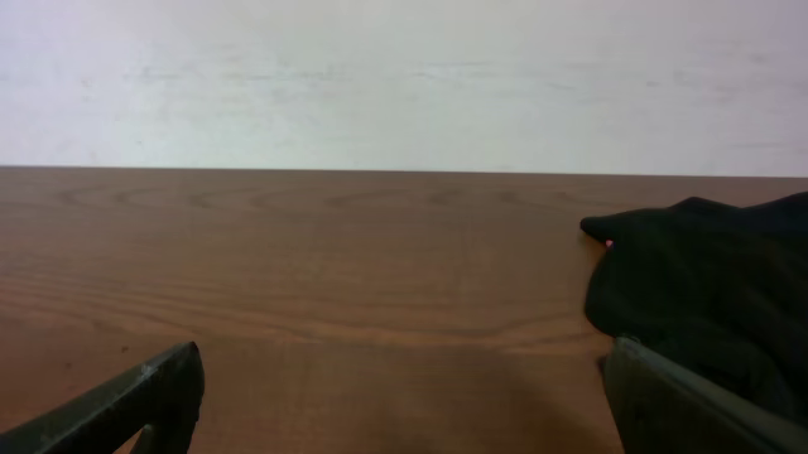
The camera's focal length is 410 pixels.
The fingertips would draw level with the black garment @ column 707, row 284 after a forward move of 22.6cm.
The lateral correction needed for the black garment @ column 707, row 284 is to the right.
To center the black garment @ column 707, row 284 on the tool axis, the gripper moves 26.2cm to the right and 11.9cm down.
